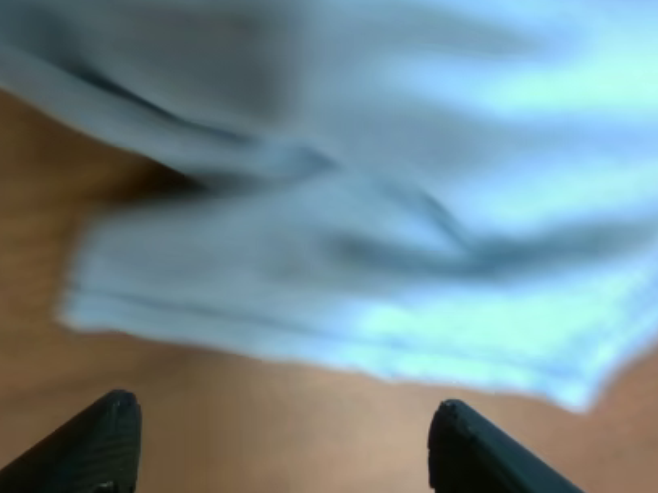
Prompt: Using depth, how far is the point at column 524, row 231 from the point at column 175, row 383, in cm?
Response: 13.2

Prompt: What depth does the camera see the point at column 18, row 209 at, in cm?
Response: 14.3

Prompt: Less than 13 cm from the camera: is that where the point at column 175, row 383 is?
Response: nope

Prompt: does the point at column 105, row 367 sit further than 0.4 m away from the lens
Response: nope

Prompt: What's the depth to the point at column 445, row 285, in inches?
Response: 7.1

